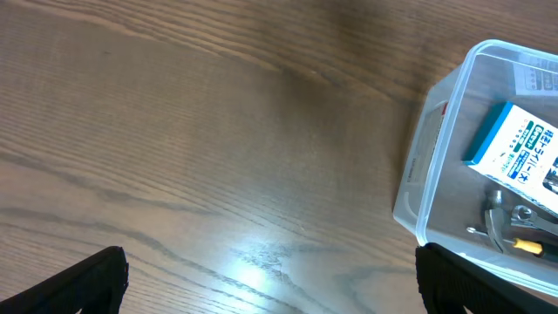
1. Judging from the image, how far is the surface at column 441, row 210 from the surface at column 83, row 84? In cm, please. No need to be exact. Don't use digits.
Forty-six centimetres.
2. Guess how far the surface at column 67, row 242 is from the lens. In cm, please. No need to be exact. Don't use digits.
Thirty-four centimetres.
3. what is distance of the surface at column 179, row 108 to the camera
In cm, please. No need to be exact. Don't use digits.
Thirty-four centimetres.
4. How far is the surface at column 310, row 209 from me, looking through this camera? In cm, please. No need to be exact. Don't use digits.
Thirty-three centimetres.
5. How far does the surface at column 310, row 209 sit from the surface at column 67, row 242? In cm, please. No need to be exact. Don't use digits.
Thirty centimetres.
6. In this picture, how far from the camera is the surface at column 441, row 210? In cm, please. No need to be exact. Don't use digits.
Thirty-two centimetres.
